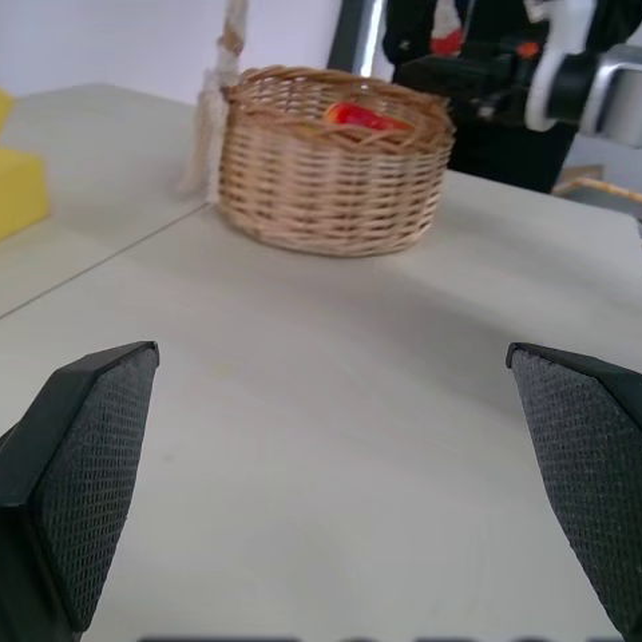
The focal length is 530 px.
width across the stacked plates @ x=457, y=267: Stacked plates not visible
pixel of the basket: x=332, y=159
